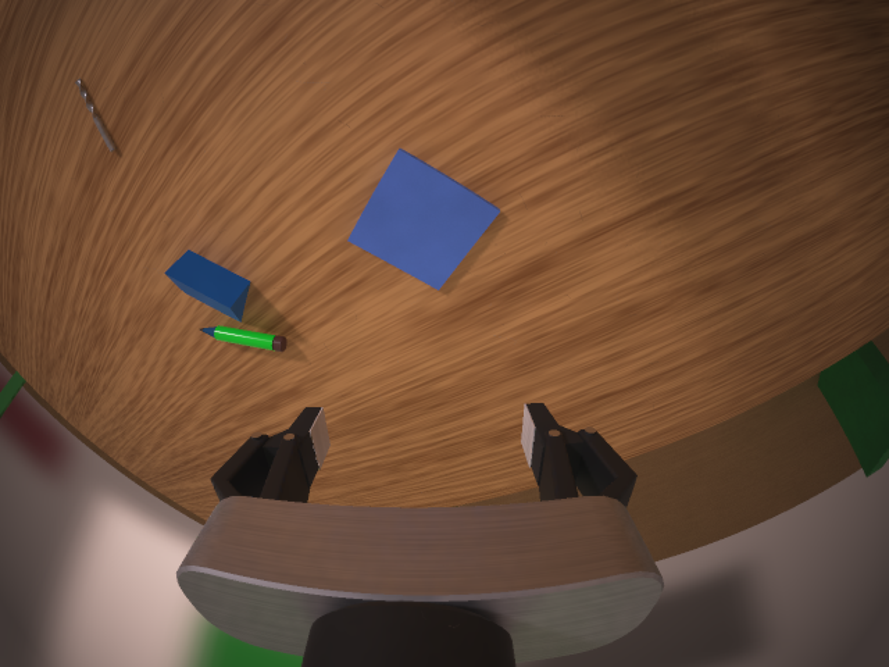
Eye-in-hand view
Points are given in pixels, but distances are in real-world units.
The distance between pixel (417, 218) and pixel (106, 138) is 25.3 centimeters.
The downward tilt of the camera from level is 49°.
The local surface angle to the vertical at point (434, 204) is 90°.
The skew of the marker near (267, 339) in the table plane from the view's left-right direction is 8°.
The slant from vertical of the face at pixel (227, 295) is 1°.
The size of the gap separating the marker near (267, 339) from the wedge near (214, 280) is 0.6 centimeters.
